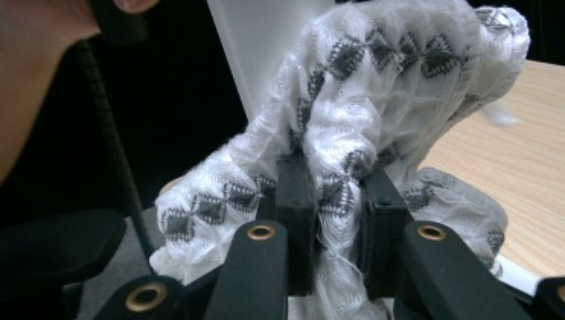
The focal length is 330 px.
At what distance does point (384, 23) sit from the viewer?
8.1 centimetres

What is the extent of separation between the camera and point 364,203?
3.08 inches

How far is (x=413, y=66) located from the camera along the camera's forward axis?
0.084 m

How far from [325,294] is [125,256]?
4.392 feet

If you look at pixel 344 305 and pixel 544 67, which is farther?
pixel 544 67

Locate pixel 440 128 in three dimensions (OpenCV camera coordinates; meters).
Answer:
(0.050, -0.010, 0.101)

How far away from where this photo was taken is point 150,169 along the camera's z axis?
3.797 ft

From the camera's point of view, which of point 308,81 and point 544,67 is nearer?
point 308,81

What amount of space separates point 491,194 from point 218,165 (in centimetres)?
29.6

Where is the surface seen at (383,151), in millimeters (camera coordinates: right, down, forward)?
(30, -2, 96)

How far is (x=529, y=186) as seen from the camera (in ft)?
0.984

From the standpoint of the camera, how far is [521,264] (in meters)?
0.241

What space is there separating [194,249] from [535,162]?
36.1 cm

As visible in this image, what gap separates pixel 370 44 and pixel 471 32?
27 mm

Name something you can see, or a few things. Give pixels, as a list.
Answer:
- post [270,28]

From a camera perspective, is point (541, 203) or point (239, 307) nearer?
point (239, 307)

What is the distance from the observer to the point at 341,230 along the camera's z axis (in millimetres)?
78

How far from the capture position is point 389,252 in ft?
0.240
